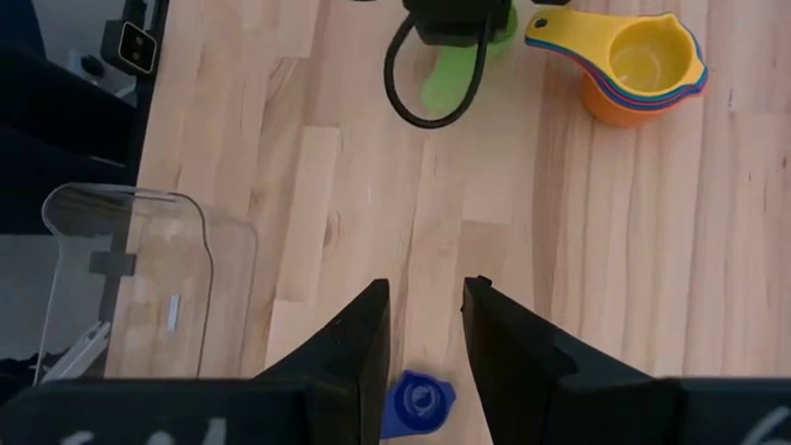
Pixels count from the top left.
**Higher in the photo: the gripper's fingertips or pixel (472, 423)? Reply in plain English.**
In the photo, the gripper's fingertips appear higher than pixel (472, 423).

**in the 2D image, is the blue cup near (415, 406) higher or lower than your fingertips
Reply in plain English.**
The blue cup near (415, 406) is lower in the 2D image.

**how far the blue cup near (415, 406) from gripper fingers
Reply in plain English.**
The blue cup near (415, 406) is located 30.3 cm from the end effector's fingertips.

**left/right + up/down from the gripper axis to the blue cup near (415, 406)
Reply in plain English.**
The sideways and vertical offset from the gripper's axis to the blue cup near (415, 406) is 1.1 cm right and 23.3 cm down.

